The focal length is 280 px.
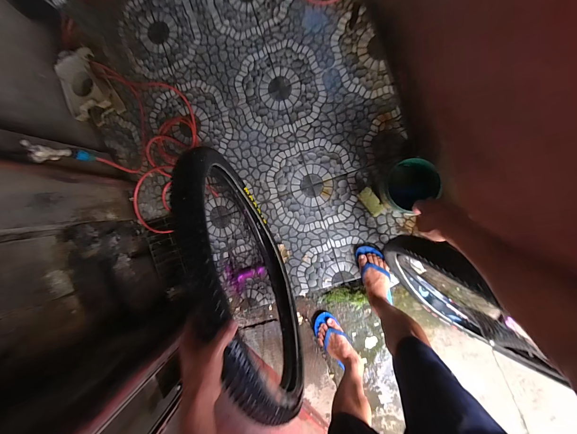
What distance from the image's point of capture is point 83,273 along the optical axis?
92.6 cm

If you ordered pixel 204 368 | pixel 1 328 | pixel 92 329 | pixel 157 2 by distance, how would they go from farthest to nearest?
pixel 157 2, pixel 92 329, pixel 1 328, pixel 204 368

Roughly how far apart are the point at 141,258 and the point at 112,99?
655 millimetres

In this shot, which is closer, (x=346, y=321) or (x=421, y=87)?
(x=421, y=87)

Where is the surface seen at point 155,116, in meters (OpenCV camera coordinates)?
(-0.550, -0.417, 1.145)

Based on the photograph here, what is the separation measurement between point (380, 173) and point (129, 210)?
3.354ft

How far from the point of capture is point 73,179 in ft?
2.926

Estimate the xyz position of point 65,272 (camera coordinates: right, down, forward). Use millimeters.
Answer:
(-700, 173, 869)

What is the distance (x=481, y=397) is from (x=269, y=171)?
120.8cm

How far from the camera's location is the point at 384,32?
3.281 ft

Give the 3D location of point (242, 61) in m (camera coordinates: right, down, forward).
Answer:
(-0.181, -0.608, 1.085)

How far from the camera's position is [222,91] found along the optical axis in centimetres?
110.3

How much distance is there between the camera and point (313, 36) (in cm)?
104.5

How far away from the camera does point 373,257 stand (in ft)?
3.356

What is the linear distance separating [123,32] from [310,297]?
4.333 feet

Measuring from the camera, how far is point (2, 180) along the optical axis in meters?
0.714

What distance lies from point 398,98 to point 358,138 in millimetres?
203

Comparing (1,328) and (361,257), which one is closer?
(1,328)

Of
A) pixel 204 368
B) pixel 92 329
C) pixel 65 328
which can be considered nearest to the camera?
pixel 204 368

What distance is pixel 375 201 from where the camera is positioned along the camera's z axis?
97.9 centimetres

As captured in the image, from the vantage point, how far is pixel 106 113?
115.3 centimetres

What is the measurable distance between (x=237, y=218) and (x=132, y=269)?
18.18 inches

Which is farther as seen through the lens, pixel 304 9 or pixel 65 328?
pixel 304 9
